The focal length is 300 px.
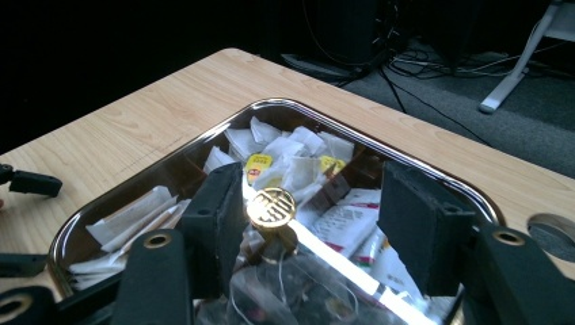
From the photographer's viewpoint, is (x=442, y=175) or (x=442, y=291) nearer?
(x=442, y=291)

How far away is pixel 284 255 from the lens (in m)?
0.204

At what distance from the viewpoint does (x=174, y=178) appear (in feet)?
0.902

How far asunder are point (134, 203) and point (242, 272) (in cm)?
11.7

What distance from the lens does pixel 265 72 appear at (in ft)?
1.610

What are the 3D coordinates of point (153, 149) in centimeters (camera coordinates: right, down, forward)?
(-16.7, -1.6, 36.8)

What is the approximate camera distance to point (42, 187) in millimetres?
309

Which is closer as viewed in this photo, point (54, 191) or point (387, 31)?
point (54, 191)

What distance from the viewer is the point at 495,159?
331mm

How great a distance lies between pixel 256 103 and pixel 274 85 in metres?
0.148

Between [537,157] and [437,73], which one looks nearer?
[537,157]

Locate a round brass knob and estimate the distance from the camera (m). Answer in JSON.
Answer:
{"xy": [270, 206], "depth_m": 0.197}

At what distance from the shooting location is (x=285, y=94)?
1.453 ft

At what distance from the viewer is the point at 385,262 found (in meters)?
0.211

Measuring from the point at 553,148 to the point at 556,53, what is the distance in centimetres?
76.6

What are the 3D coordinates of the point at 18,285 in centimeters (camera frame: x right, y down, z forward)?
(-22.9, 10.5, 25.0)

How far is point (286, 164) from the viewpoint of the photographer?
26.4 centimetres

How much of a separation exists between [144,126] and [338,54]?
4.534 feet
